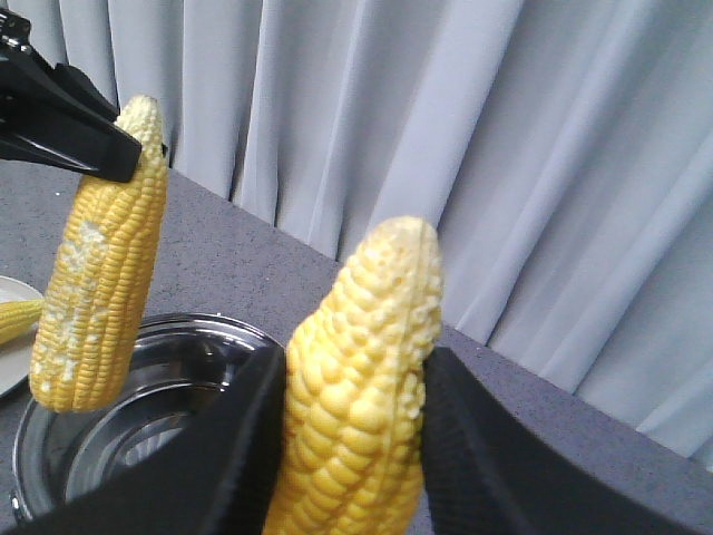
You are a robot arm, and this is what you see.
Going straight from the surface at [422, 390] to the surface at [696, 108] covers 534 mm.
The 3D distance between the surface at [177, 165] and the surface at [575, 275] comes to 653 mm.
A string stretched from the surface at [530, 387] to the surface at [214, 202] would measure 554 mm.
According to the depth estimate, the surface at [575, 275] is 670 mm from the camera.
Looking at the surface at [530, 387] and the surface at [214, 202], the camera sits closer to the surface at [530, 387].
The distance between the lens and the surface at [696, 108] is 513 mm.
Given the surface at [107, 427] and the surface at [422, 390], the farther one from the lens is the surface at [107, 427].
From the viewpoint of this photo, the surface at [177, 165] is 938 mm away.
